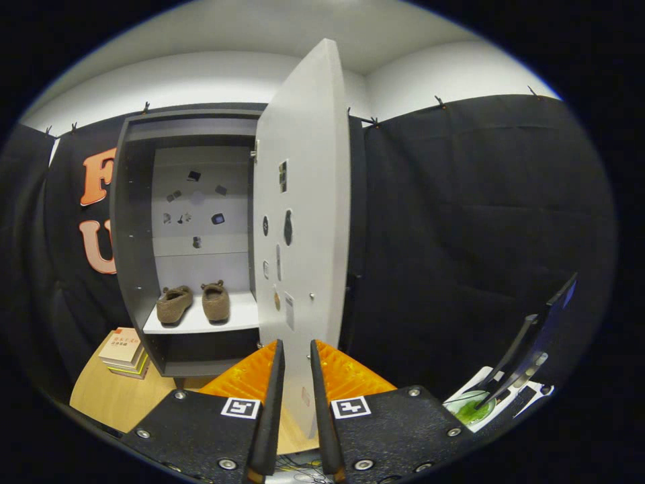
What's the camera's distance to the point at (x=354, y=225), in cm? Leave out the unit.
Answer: 112.5
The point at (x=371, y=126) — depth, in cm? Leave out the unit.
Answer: 110.6
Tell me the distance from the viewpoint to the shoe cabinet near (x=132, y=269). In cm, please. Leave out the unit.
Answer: 39.3
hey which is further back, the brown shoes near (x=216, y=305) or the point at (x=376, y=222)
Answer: point at (x=376, y=222)
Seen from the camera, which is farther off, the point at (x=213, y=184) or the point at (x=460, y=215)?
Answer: point at (x=460, y=215)
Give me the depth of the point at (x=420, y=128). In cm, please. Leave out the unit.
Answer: 86.3
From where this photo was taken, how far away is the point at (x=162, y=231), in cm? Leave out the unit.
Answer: 59.7
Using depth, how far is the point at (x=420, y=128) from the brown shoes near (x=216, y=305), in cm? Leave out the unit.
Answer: 117.8
